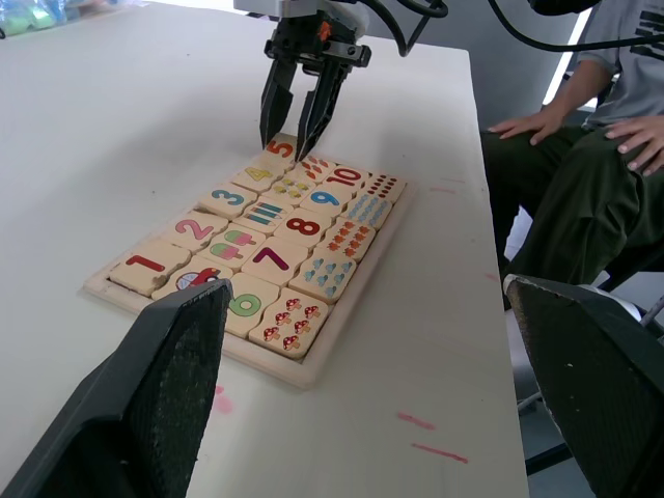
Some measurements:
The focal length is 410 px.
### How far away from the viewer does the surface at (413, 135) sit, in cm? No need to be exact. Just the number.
40

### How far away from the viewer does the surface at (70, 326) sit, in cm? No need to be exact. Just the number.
19

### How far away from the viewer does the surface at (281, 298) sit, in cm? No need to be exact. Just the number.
21

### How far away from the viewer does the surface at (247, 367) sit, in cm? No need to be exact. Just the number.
18

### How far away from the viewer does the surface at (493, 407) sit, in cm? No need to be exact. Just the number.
18

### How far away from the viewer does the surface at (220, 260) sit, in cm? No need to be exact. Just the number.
23

